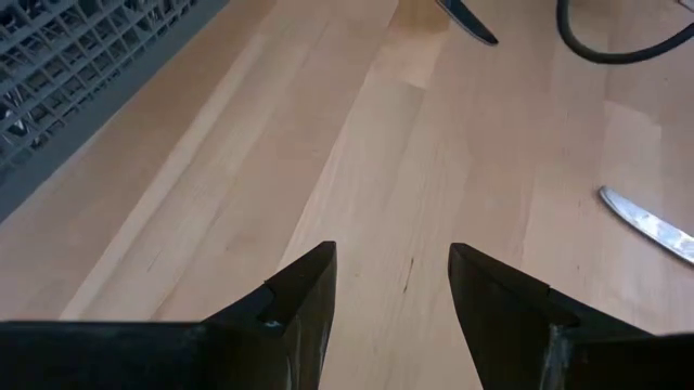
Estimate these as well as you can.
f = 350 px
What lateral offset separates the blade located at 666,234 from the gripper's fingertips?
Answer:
0.203 m to the right
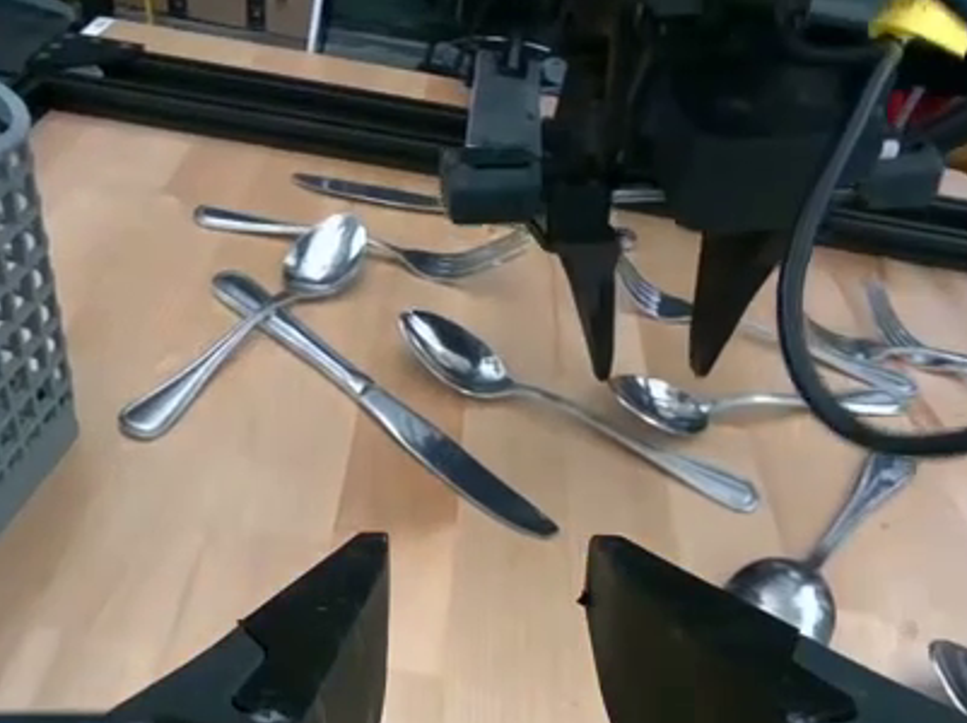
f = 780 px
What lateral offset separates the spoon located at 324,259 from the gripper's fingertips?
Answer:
0.047 m to the left
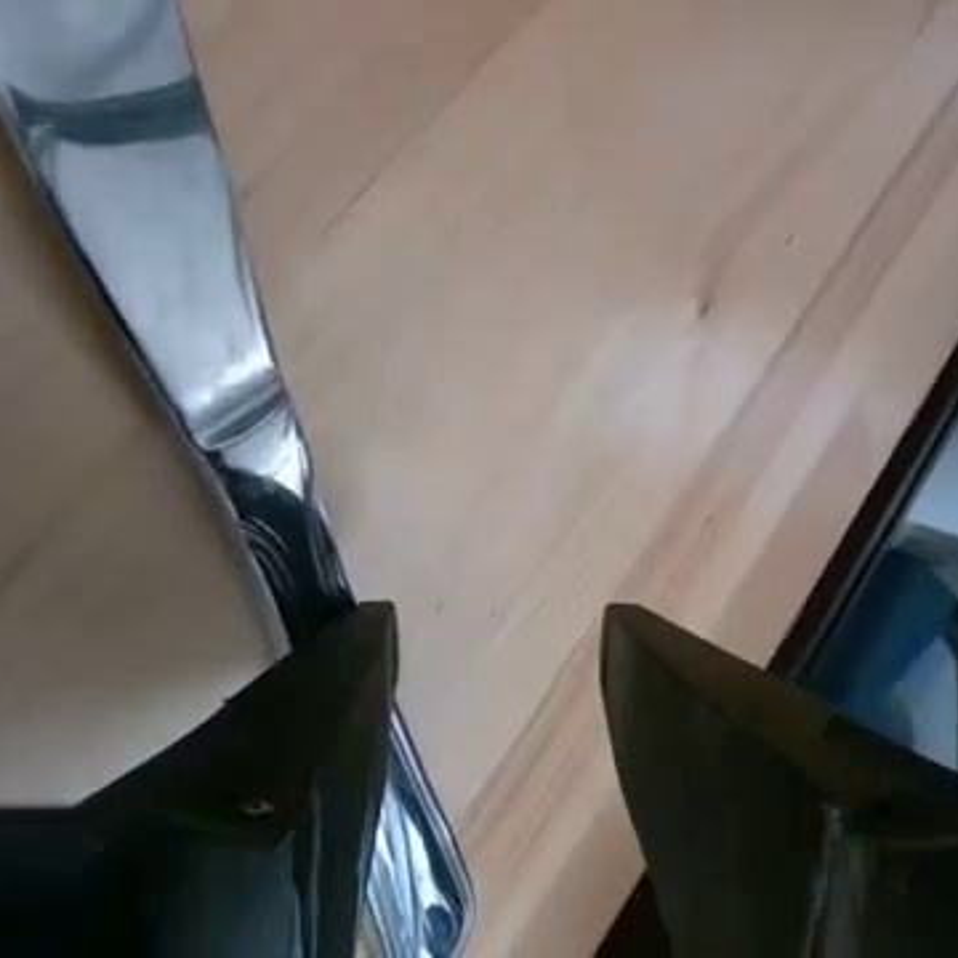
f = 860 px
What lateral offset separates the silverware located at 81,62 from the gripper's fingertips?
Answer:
0.035 m to the left
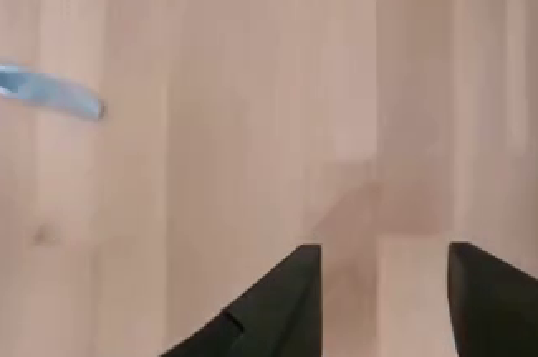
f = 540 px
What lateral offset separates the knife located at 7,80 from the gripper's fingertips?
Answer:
0.244 m to the left
